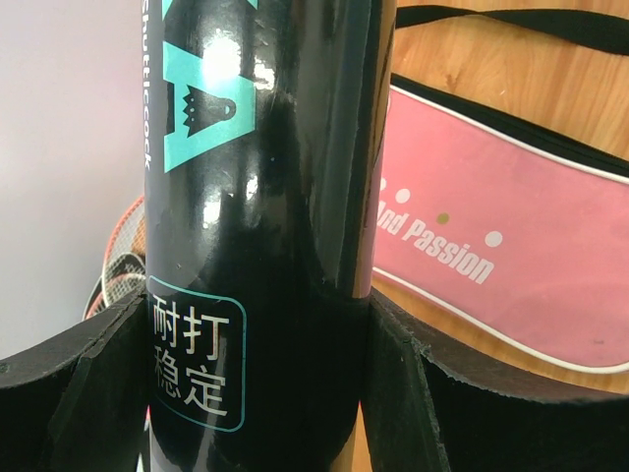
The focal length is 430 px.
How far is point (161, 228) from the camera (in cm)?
9.7
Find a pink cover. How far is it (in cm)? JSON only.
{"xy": [524, 236], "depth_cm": 24.7}
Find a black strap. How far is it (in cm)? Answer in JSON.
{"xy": [607, 33], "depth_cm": 25.6}
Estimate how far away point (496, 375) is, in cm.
7.5
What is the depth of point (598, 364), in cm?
20.0
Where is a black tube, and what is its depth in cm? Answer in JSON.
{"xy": [266, 69], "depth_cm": 8.2}
